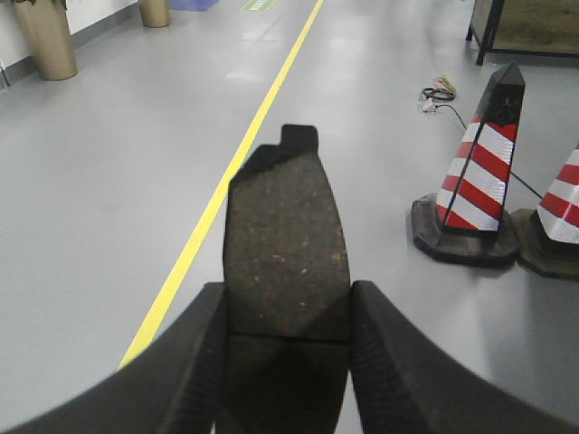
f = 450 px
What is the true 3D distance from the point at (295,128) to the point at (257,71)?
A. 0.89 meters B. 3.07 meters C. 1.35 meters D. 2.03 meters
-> B
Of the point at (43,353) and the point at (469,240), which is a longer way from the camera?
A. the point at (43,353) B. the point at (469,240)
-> B
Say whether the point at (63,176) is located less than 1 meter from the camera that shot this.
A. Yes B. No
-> B
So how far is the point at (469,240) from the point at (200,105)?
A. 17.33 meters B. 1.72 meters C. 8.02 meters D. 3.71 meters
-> B
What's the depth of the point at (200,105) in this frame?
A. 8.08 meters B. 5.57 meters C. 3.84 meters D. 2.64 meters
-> D
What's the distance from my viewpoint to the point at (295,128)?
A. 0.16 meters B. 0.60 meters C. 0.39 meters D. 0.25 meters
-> A
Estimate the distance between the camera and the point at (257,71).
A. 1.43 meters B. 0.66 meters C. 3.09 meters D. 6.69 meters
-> C
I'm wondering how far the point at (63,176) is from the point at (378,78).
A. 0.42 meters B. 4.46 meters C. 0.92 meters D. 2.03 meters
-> D
